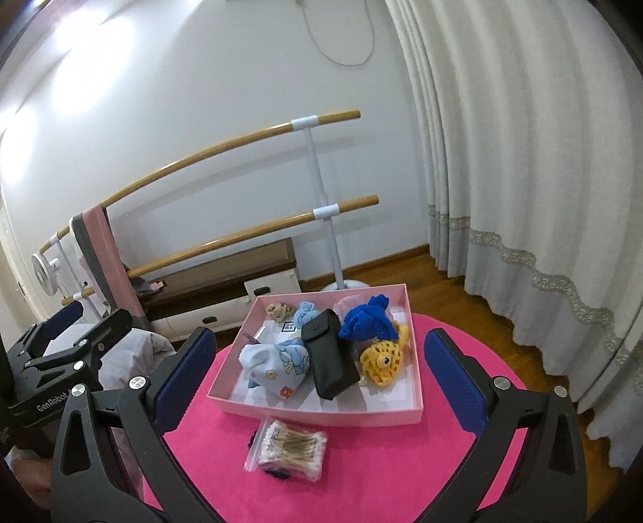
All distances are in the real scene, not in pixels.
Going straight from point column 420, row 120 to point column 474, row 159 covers 47 cm.
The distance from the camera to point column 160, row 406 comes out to 6 cm.
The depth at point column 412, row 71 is 107 cm.
